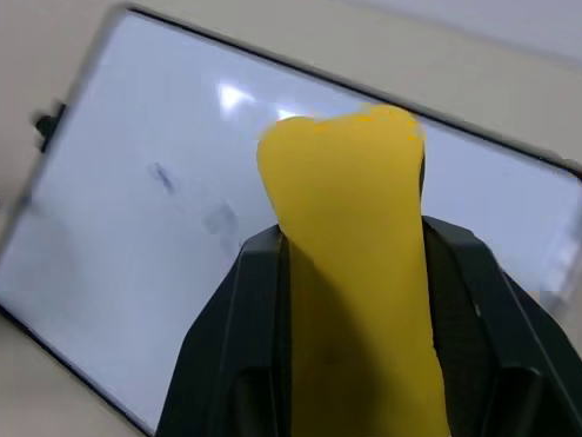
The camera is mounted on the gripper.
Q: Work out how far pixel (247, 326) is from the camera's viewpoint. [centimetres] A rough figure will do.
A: Close to 7 cm.
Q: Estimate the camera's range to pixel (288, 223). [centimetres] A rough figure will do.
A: It's about 9 cm away.
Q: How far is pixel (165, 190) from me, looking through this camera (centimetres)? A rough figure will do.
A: That's 25 cm.
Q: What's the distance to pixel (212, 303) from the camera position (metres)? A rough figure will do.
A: Roughly 0.07 m from the viewpoint.
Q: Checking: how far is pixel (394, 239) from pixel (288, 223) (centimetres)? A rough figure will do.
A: The distance is about 2 cm.
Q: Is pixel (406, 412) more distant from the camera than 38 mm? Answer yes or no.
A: Yes
